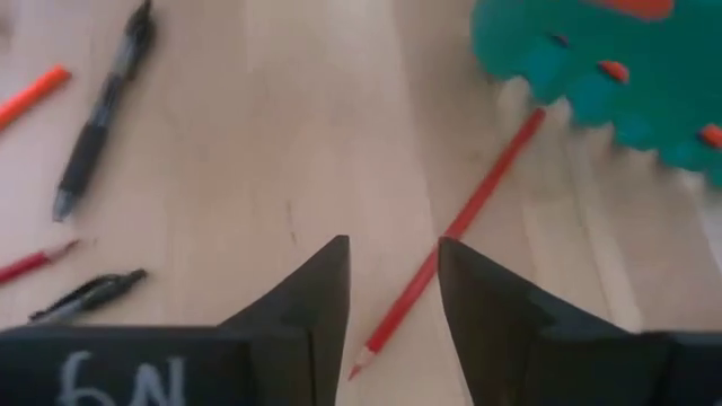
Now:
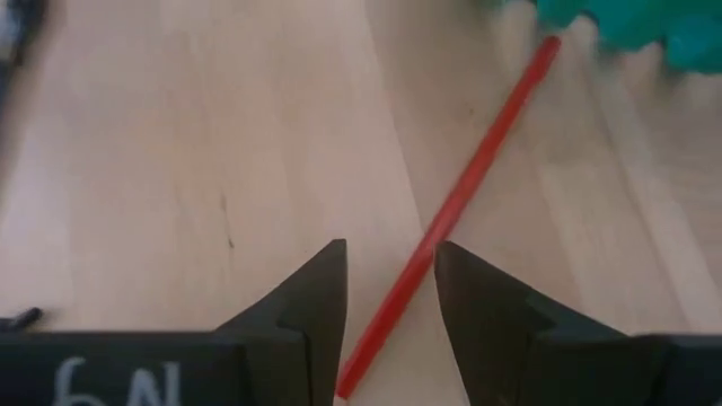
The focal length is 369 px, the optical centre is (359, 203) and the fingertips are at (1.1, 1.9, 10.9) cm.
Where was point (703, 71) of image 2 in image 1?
[640, 149]
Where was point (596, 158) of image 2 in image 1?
[563, 202]
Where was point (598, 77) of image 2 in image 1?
[569, 143]
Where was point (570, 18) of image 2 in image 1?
[554, 98]
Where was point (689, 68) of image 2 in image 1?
[630, 146]
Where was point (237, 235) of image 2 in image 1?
[300, 236]
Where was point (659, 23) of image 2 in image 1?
[611, 113]
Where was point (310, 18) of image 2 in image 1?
[361, 72]
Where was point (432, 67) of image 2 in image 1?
[451, 119]
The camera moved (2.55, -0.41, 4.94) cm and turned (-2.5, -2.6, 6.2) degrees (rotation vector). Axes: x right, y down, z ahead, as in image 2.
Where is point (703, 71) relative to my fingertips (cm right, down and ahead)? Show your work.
In image 1: (640, 149)
Lens distortion: small
Without the rotation = (640, 149) rotated by (2.5, 2.6, -6.2) degrees = (661, 98)
Disparity in x = 661 - 703 = -42 px
Pixels from centre = 661 - 359 = 302 px
Depth = (focal length * move right - pixels from centre * move ahead) / disparity = (369 * 2.55 - 302 * 4.94) / (-42) = (940.95 - 1491.88) / (-42) = -550.93 / (-42) = 13.1 cm
Right of the camera ~ 12.4 cm
Down from the camera ~ -4.7 cm
From the fingertips = (right, down, depth) - fingertips = (12.4, -4.7, 13.1) - (1.1, 1.9, 10.9) = (11.3, -6.6, 2.2) cm
Between the fingers? no
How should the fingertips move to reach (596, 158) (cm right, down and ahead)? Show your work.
In image 1: (563, 202)
Lens distortion: small
Without the rotation = (563, 202) rotated by (2.5, 2.6, -6.2) degrees = (584, 162)
Disparity in x = 584 - 596 = -12 px
Pixels from centre = 584 - 359 = 225 px
Depth = (focal length * move right - pixels from centre * move ahead) / disparity = (369 * 2.55 - 225 * 4.94) / (-12) = (940.95 - 1111.5) / (-12) = -170.55 / (-12) = 14.2 cm
Right of the camera = (x - centre x) * depth / focal length = (596 - 359) * 14.2 / 369 = 9.1 cm
Down from the camera = (y - centre y) * depth / focal length = (158 - 203) * 14.2 / 369 = -1.7 cm
From the fingertips = (right, down, depth) - fingertips = (9.1, -1.7, 14.2) - (1.1, 1.9, 10.9) = (8.0, -3.6, 3.3) cm
Between the fingers? no
